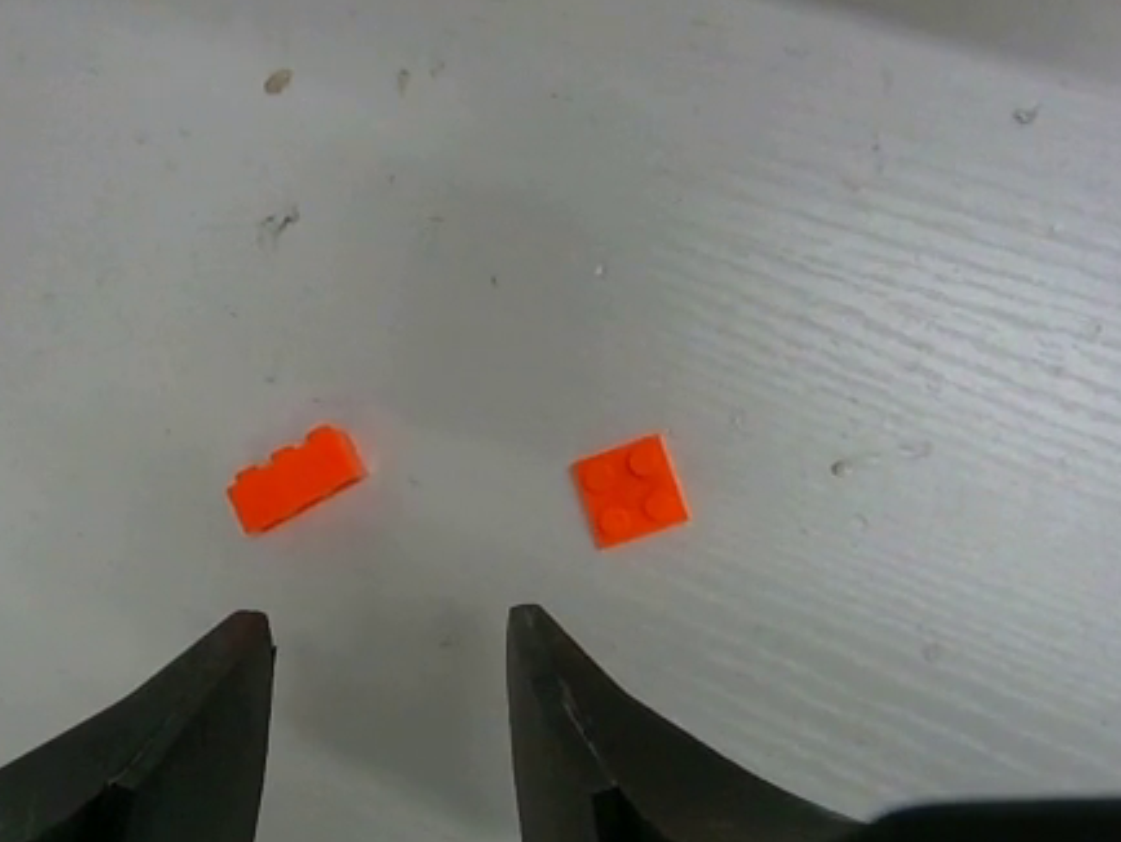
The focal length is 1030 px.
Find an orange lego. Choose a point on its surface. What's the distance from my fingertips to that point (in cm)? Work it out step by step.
Where the fingertips would meet: at (387, 630), depth ~ 14.9 cm
Orange lego: at (628, 484), depth ~ 17.5 cm
Forward = object depth - fingertip depth = 17.5 - 14.9 = 2.6 cm
Right of the fingertips ~ 4.0 cm
Down from the fingertips ~ -2.2 cm
Distance = sqrt(forward**2 + right**2 + down**2) = sqrt(2.6**2 + 4.0**2 + (-2.2)**2) = 5.3 cm
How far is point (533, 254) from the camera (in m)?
0.181
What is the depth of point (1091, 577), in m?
0.160
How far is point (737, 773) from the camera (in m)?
0.086
